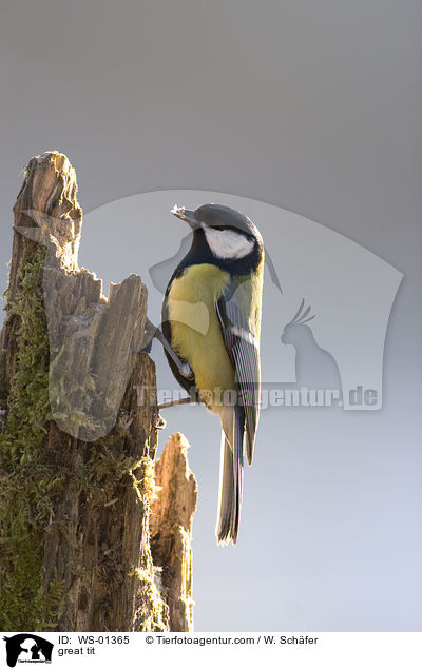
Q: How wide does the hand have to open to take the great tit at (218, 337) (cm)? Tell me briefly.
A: Close to 3.9cm.
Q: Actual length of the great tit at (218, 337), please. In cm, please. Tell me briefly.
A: That's around 13.3cm.
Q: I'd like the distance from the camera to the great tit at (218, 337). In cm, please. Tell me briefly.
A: Approximately 38.9cm.
